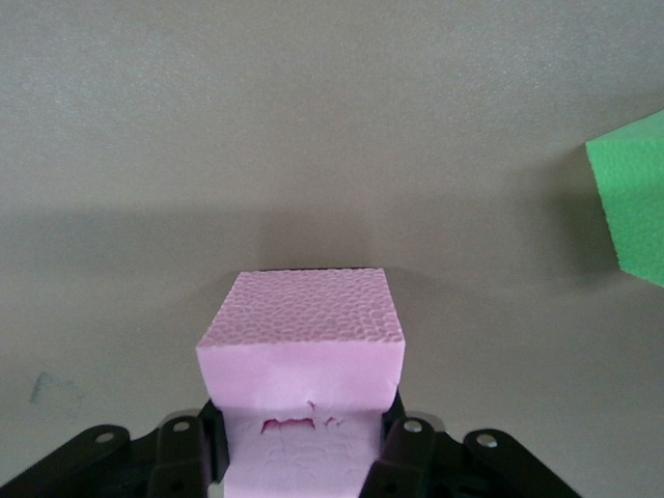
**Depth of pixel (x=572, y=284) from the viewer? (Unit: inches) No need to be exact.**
7 in

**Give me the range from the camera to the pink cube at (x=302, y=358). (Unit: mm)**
115 mm

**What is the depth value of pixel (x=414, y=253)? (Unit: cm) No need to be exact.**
18 cm

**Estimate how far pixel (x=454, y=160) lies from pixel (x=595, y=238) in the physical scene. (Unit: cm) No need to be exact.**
7 cm

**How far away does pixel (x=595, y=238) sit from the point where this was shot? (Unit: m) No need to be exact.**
0.17 m

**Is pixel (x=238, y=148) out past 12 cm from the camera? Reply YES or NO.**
YES

